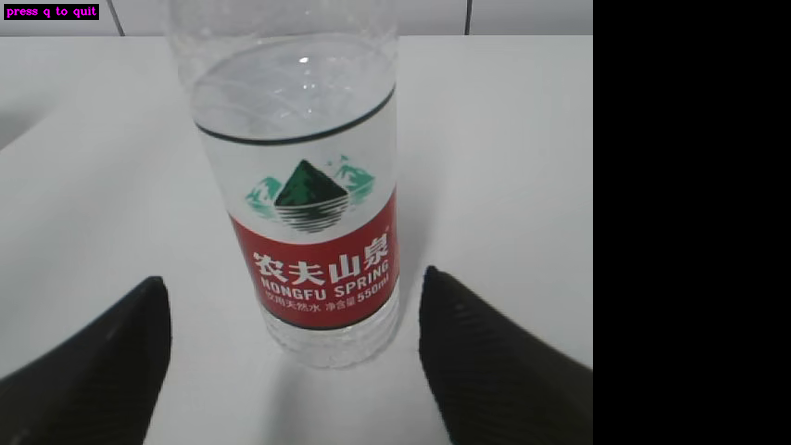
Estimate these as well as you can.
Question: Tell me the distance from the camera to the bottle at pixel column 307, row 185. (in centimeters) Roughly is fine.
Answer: 15

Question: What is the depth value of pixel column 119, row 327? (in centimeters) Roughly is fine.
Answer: 9

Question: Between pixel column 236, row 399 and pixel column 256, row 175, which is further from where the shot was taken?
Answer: pixel column 236, row 399

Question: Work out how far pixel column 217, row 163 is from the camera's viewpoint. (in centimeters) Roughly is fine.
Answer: 15

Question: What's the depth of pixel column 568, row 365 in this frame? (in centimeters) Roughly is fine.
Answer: 8

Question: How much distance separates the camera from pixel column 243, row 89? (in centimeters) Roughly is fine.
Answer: 14

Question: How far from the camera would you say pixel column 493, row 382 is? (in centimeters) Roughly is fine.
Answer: 8

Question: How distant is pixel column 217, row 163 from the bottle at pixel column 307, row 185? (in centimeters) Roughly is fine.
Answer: 3

